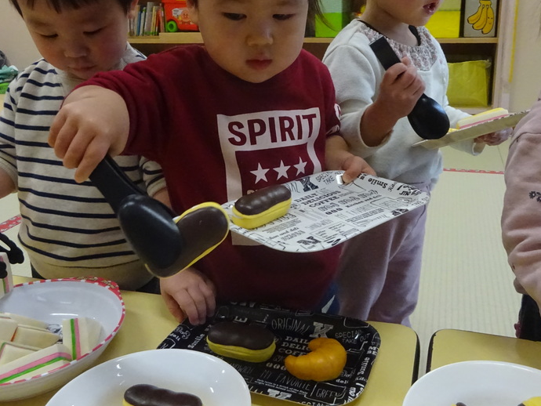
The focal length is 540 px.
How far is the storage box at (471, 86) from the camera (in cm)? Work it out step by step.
Opposite edges: (470, 60), (470, 107)
Physical size ≈ 22.4 cm
Size in the image = 107 - 60 = 47 px
Depth = focal length * physical size / size in the image = 540 * 22.4 / 47 = 257.4 cm
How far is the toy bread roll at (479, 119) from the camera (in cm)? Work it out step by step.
Opposite edges: (456, 125), (507, 109)
Physical size ≈ 7.9 cm
Size in the image = sqrt((507 - 456)^2 + (125 - 109)^2) = 53 px
Depth = focal length * physical size / size in the image = 540 * 7.9 / 53 = 80.5 cm
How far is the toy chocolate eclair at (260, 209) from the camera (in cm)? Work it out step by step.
Opposite edges: (230, 219), (291, 196)
Physical size ≈ 6.4 cm
Size in the image = sqrt((291 - 230)^2 + (219 - 196)^2) = 65 px
Depth = focal length * physical size / size in the image = 540 * 6.4 / 65 = 53.2 cm
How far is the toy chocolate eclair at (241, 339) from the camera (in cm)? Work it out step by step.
Opposite edges: (206, 335), (275, 346)
Physical size ≈ 6.7 cm
Size in the image = sqrt((275 - 206)^2 + (346 - 335)^2) = 70 px
Depth = focal length * physical size / size in the image = 540 * 6.7 / 70 = 51.7 cm
